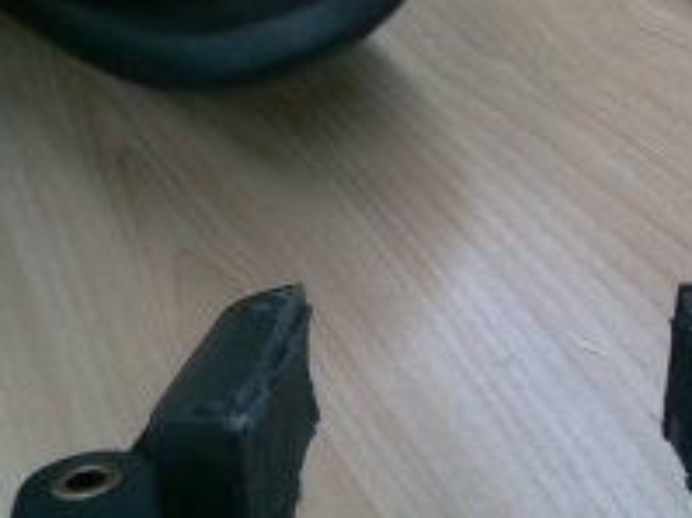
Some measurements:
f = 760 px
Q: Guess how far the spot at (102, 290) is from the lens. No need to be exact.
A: 25 cm.
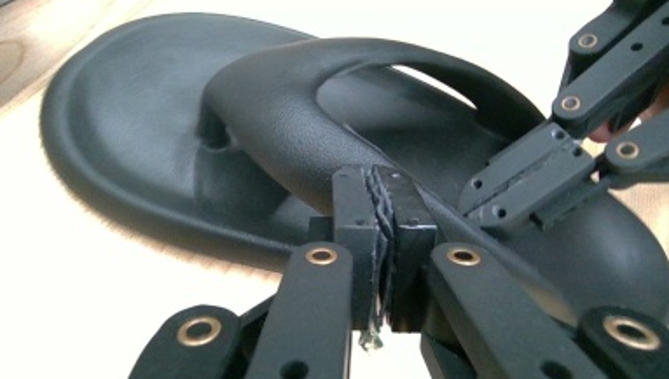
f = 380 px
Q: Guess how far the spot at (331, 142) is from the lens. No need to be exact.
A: 10 cm.
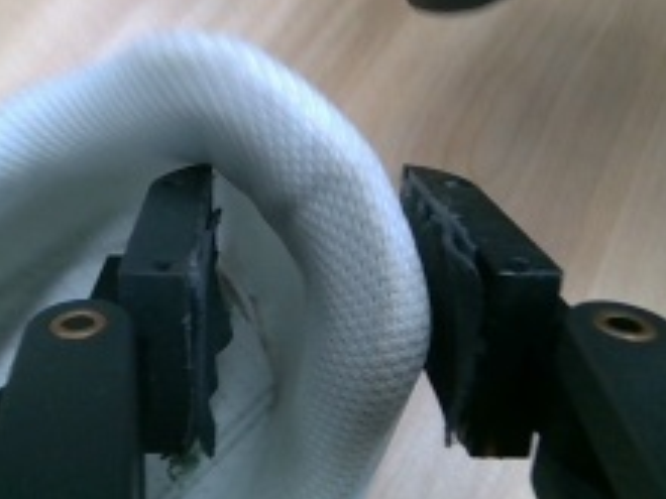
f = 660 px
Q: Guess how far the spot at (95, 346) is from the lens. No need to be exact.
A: 6 cm.
